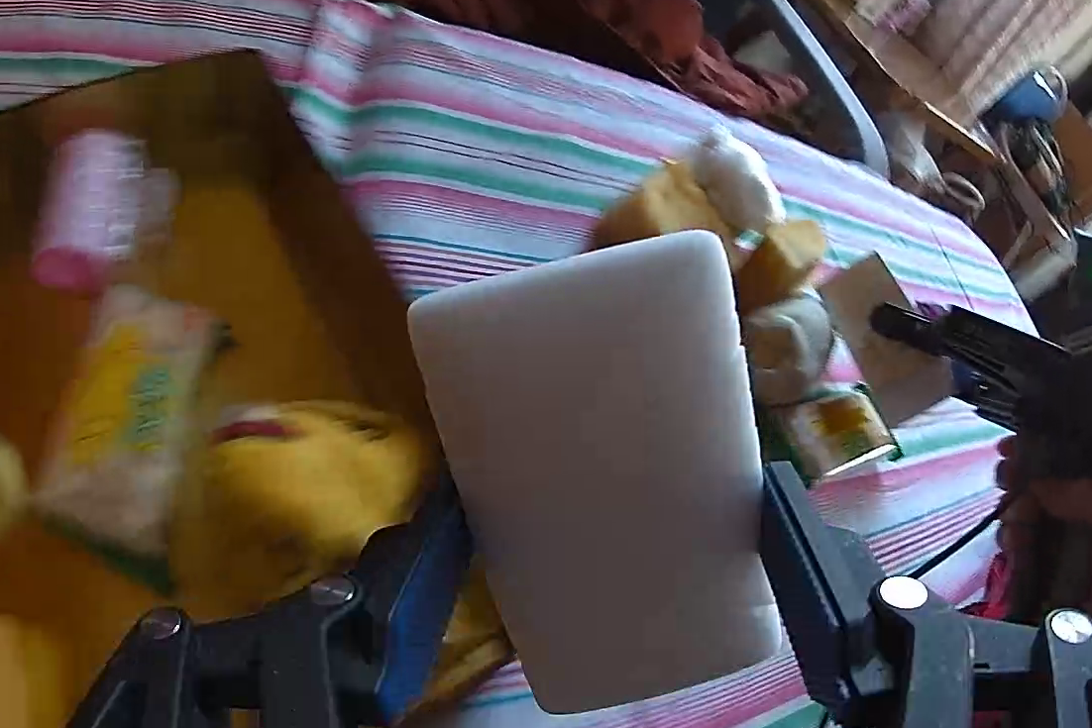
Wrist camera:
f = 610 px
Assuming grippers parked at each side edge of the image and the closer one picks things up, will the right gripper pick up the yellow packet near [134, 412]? No
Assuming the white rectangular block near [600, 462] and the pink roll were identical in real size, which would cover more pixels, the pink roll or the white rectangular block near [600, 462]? The white rectangular block
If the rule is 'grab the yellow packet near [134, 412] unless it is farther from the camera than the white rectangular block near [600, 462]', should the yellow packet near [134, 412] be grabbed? No
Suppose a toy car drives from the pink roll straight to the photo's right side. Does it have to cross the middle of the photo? Yes
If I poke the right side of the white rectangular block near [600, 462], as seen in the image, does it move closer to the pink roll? Yes
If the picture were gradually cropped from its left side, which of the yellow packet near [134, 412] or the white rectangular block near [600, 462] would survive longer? The white rectangular block
